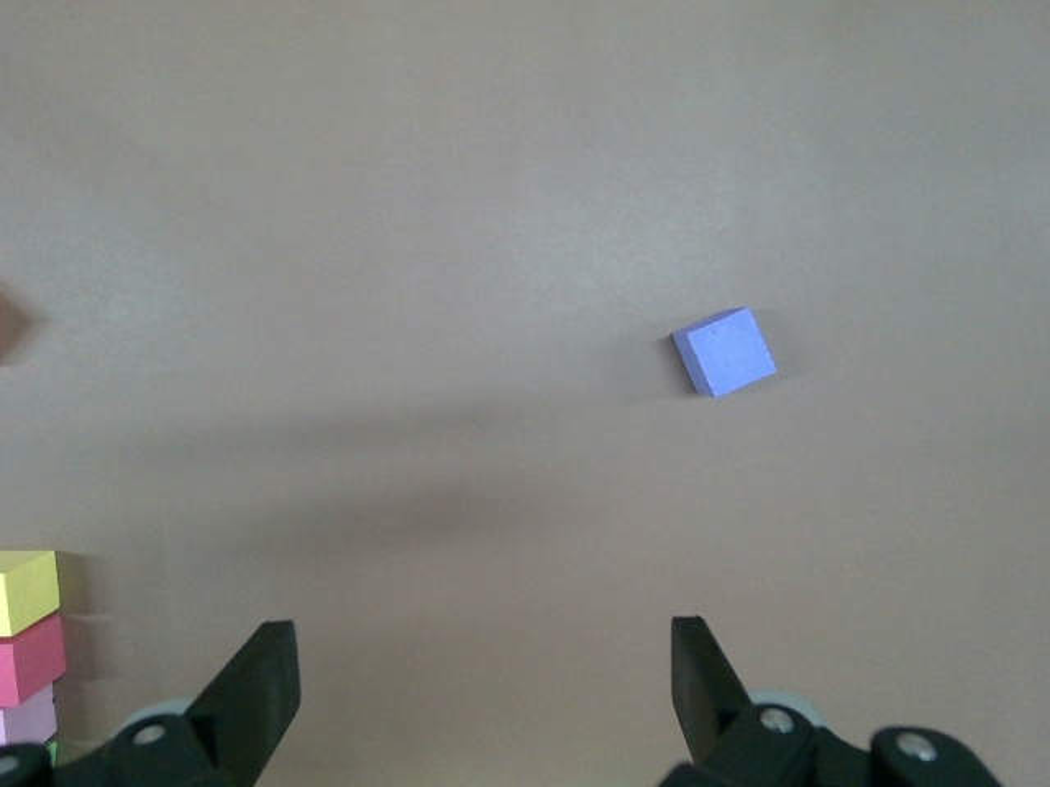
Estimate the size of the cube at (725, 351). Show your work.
Real size ≈ 6.8 cm
Edge pixels: (687, 368), (761, 337)
Size in the image = sqrt((761 - 687)^2 + (368 - 337)^2) = 80 px
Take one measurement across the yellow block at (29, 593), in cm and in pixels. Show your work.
Real size ≈ 6.8 cm
Edge pixels: (29, 551), (29, 625)
Size in the image = 625 - 551 = 74 px
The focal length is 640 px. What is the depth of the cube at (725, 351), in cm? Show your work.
Depth = focal length * real size / size in the image = 640 * 6.8 / 80 = 54.4 cm
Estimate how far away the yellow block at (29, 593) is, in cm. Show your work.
Depth = focal length * real size / size in the image = 640 * 6.8 / 74 = 58.8 cm
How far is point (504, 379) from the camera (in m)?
0.605
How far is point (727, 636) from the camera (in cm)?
63.6
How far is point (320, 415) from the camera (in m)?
0.610
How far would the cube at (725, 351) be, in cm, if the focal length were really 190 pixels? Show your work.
Depth = focal length * real size / size in the image = 190 * 6.8 / 80 = 16.1 cm
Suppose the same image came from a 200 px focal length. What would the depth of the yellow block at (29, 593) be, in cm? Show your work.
Depth = focal length * real size / size in the image = 200 * 6.8 / 74 = 18.4 cm
